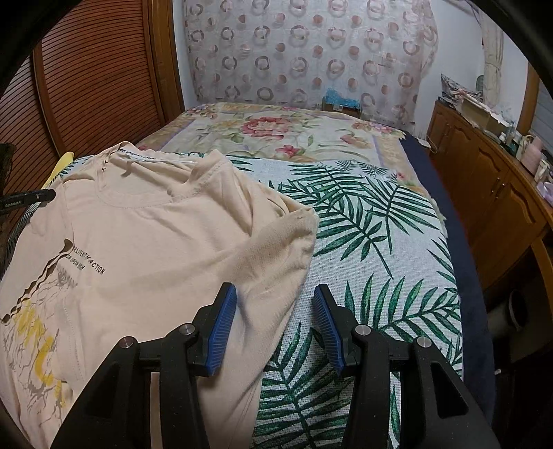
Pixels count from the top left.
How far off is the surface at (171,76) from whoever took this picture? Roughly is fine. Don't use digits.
Fifty-five inches
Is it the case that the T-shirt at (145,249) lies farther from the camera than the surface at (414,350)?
Yep
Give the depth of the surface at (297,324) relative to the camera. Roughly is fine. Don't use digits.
Five inches
